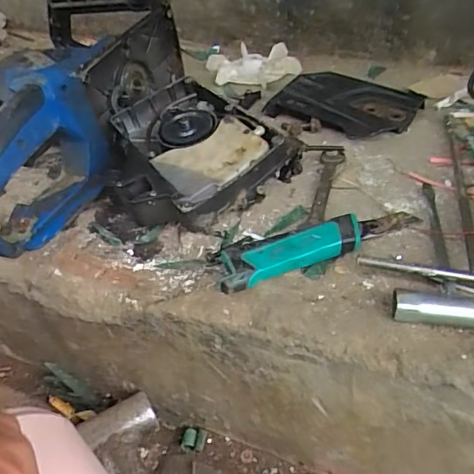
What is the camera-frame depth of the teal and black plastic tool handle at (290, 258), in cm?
40.8
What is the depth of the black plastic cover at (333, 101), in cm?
59.1
